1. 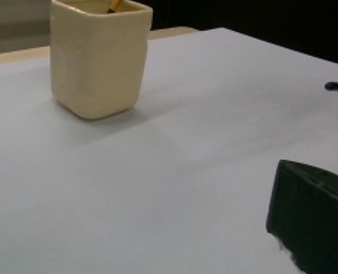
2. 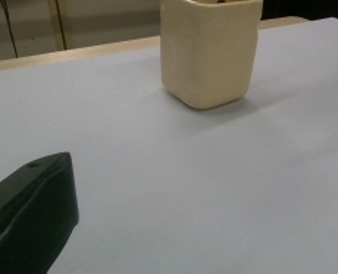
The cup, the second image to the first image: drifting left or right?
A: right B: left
B: left
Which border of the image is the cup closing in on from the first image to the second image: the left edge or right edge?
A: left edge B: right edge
B: right edge
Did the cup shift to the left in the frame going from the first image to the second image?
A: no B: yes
A: no
